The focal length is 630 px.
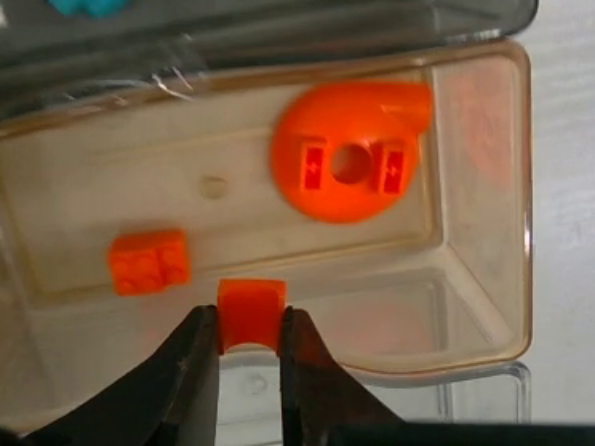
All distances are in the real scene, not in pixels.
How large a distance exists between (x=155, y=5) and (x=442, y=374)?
134 mm

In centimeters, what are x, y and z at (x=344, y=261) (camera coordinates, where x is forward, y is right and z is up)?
(22.0, 1.6, -1.4)

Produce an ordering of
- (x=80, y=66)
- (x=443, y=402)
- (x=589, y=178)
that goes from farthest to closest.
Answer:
(x=443, y=402) → (x=589, y=178) → (x=80, y=66)

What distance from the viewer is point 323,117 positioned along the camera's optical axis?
7.55 inches

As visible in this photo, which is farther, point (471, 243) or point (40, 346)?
point (40, 346)

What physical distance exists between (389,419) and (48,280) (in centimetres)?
16.9

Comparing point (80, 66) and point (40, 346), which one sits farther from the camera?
point (40, 346)

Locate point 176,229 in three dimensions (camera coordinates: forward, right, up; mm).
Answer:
(212, -41, -2)

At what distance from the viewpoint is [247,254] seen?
0.217m

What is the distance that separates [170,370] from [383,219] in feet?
0.416

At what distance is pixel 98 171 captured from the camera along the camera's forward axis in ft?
0.671

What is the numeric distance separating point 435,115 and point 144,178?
0.315 feet

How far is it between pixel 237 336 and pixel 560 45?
13.8 centimetres

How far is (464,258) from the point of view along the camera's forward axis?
20.4 centimetres

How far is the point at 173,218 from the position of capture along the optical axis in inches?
8.33

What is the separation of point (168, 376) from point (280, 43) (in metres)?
0.121

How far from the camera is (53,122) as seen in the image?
0.474ft

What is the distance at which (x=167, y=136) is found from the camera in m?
0.201

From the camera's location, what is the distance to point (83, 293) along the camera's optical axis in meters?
0.219

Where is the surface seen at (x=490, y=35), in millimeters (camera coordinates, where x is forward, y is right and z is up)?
(136, 41, 40)

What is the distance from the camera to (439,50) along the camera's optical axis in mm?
137

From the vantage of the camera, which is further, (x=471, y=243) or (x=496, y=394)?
(x=496, y=394)

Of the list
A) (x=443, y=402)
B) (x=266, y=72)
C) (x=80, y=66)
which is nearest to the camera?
(x=266, y=72)
